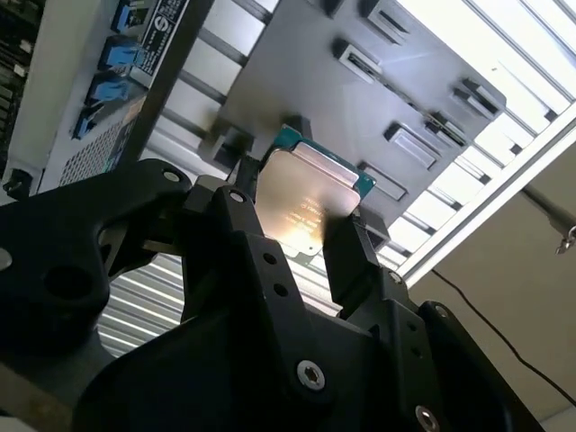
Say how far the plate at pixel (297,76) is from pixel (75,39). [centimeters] ~20.0 centimeters
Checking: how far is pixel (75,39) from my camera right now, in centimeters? ~14.4 centimeters
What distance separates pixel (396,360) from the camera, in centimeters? ~7.8 centimeters
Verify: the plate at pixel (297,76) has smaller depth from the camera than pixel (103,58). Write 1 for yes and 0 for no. 0
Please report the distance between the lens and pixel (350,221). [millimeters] ~145 millimeters
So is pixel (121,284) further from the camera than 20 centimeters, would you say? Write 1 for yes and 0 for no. 1
